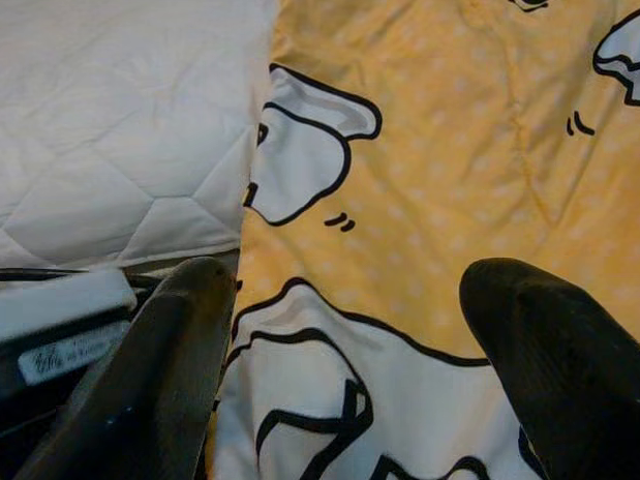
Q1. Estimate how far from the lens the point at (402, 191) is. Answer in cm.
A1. Approximately 29.3 cm.

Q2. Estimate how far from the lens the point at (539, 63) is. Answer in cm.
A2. Approximately 32.2 cm.

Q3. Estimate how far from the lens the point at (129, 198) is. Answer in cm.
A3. Approximately 38.8 cm.

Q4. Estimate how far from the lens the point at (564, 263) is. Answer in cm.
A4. Approximately 26.4 cm.

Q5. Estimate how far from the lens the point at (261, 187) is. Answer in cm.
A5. Approximately 30.0 cm.

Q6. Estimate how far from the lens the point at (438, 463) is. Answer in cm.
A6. Approximately 20.0 cm.

